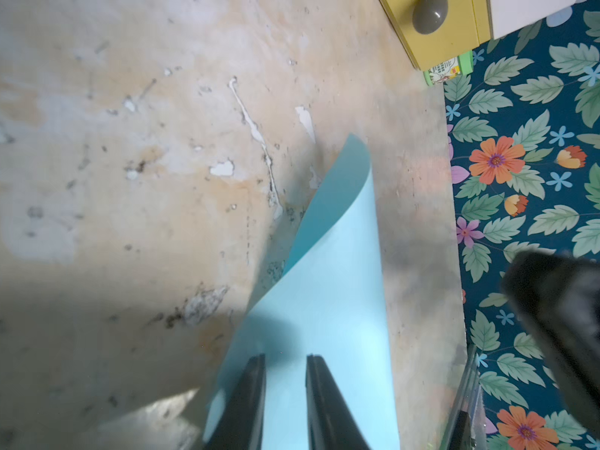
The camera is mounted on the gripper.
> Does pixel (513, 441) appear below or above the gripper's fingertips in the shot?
below
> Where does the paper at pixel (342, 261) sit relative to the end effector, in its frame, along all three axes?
right by 3 centimeters, up by 2 centimeters, forward by 4 centimeters
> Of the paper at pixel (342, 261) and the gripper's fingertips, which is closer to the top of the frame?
the paper at pixel (342, 261)
